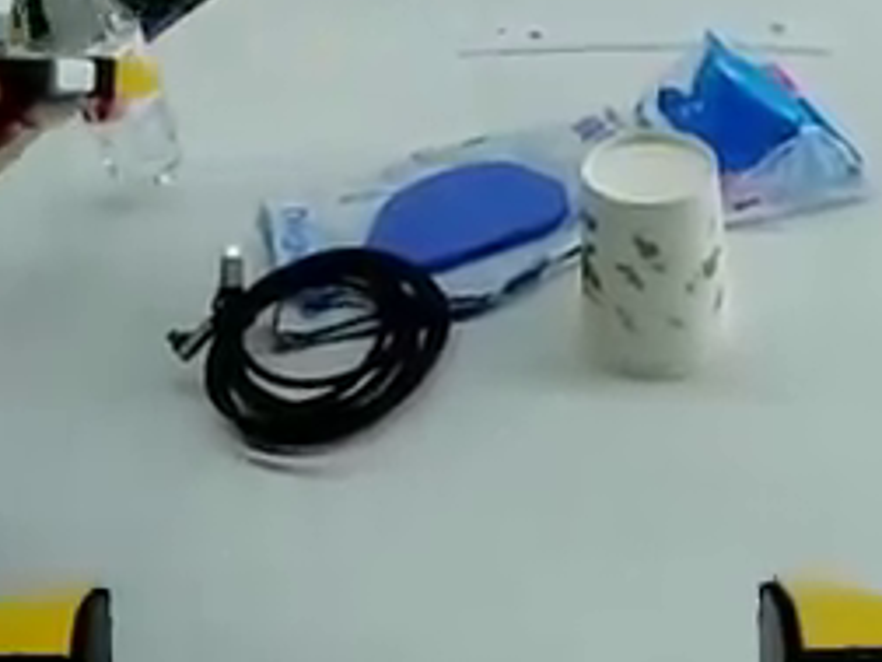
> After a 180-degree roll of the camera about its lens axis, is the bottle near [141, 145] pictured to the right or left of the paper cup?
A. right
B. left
A. right
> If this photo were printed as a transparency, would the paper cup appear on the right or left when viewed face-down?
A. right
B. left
B. left
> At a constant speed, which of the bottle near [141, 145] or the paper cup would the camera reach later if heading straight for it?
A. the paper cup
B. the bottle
B. the bottle
